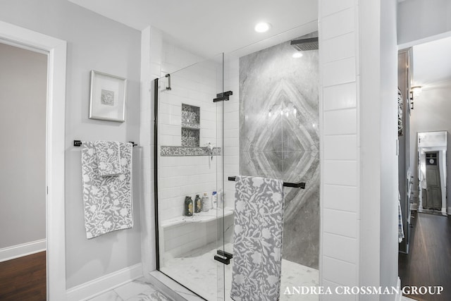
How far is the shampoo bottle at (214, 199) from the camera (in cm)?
167.9
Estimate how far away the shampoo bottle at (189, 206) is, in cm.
188.4
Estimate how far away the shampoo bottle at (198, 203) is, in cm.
180.7
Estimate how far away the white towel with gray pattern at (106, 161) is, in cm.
189.6
